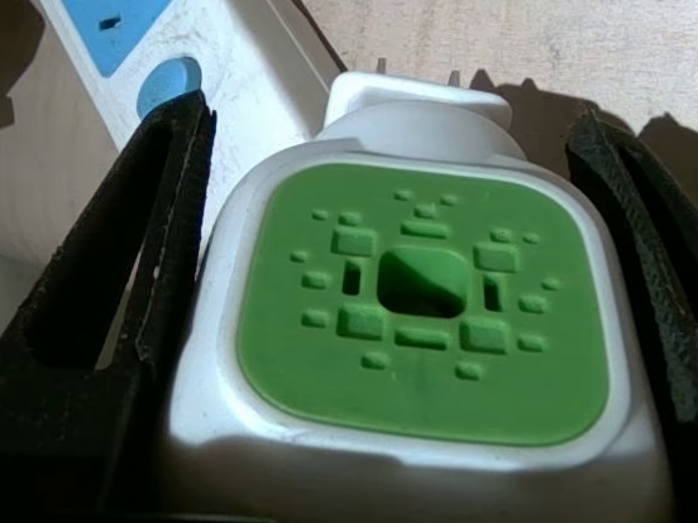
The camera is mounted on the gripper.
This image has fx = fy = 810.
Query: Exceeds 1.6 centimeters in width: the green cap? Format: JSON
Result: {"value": true}
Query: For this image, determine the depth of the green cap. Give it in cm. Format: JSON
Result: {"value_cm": 8.4}
